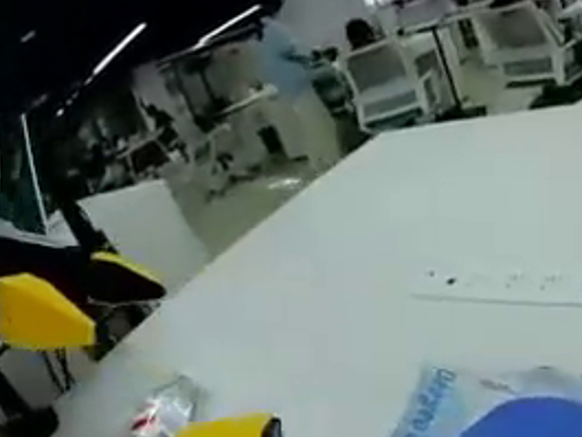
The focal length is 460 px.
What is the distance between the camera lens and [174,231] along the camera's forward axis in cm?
222.1

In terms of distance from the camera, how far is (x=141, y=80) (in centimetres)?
517.5

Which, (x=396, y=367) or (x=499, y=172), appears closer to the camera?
(x=396, y=367)

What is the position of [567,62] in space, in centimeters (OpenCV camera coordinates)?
(153.3, -92.1, 221.0)

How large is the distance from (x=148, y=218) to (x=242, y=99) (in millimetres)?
3345

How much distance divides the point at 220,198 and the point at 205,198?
0.344 meters

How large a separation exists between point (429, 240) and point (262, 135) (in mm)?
4657

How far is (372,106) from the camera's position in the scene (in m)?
3.141

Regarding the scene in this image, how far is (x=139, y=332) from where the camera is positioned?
74.4 cm

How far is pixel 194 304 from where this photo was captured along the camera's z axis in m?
0.744

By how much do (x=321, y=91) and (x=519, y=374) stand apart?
3644 mm

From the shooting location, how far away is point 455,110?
340.3 centimetres

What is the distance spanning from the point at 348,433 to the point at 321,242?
399 millimetres

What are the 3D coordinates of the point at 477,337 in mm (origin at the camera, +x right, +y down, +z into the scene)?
(164, 109, 385)

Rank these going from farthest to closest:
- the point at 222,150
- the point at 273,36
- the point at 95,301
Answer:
the point at 222,150 → the point at 273,36 → the point at 95,301

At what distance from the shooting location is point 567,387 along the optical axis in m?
0.269

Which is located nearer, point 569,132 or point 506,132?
point 569,132

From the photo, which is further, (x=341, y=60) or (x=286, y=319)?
(x=341, y=60)

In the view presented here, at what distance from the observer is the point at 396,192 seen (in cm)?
78.3

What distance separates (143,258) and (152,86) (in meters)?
3.686

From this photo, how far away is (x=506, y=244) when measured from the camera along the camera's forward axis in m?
0.489

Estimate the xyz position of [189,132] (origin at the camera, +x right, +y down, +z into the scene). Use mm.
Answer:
(-1227, -980, 5359)

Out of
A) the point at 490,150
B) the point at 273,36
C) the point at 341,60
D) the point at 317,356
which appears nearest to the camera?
the point at 317,356
